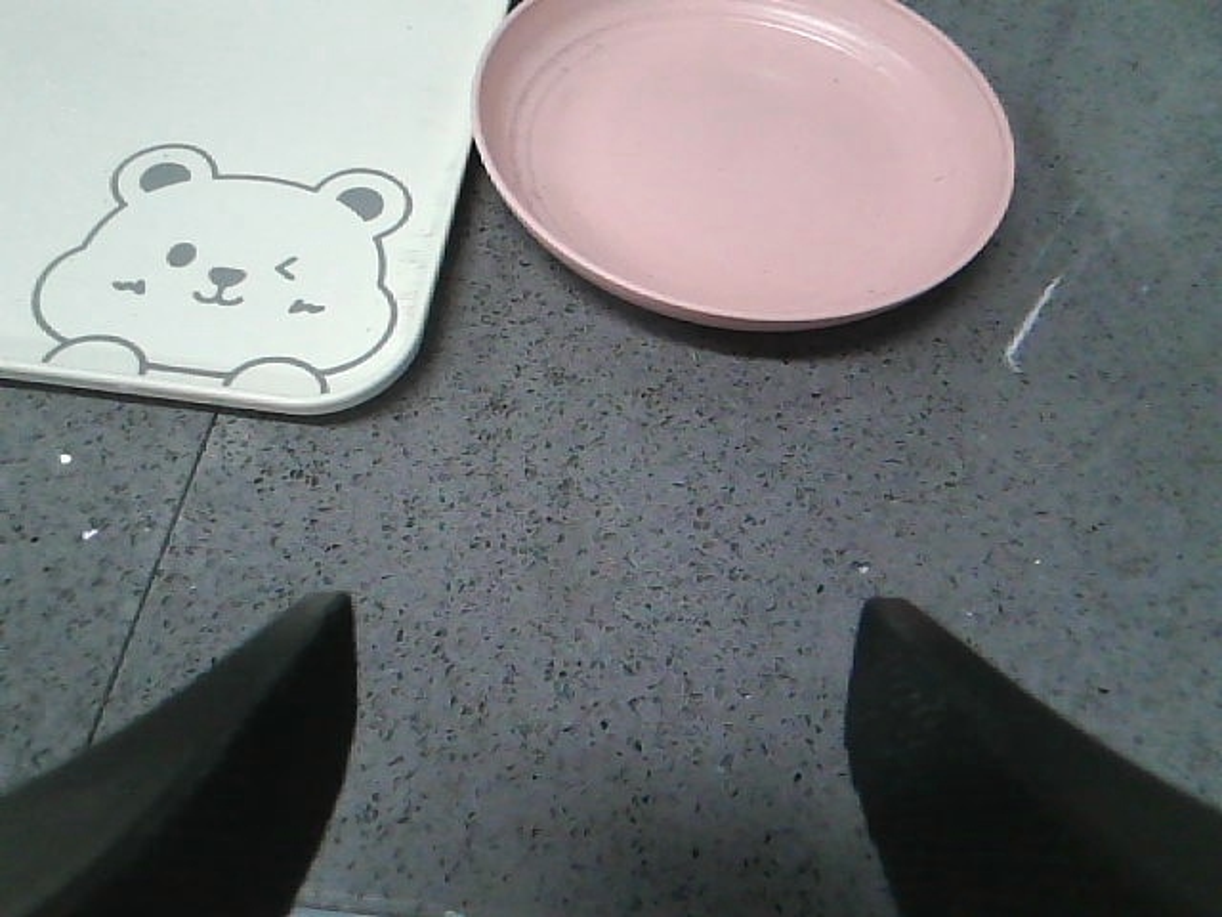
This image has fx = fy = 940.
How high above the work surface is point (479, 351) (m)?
It's 0.000 metres up.
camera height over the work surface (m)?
It's 0.255 metres up.
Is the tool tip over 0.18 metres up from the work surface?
No.
